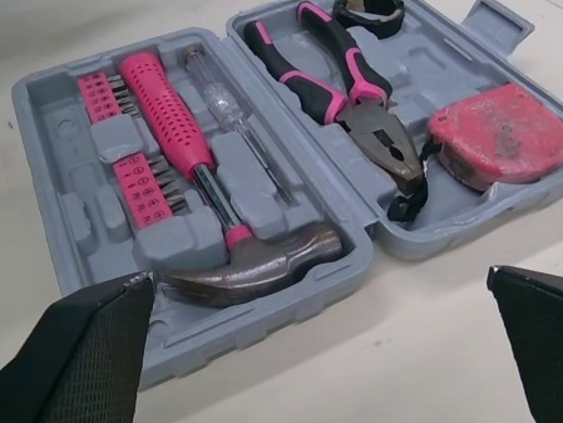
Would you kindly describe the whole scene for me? A grey moulded-plastic case lies open on a pale surface, with a hammer, a clear-handled screwdriver and a strip of bits in one half. The other half holds pink and black pliers and a worn pinkish-red tape measure. Two dark gripper fingers reach in from the lower left and right edges.
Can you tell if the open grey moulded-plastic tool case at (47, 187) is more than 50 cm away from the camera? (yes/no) No
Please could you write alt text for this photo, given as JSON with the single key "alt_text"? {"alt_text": "An open grey plastic tool case on a pale surface, holding pink-accented hand tools, with dark gripper fingers at the edges of the view."}
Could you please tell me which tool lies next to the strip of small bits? The hammer with the pink handle lies next to the strip of bits.
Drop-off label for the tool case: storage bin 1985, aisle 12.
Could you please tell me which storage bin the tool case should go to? The tool case should go to storage bin 1985.
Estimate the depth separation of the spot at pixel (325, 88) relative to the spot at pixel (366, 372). Approx. 8.6 cm
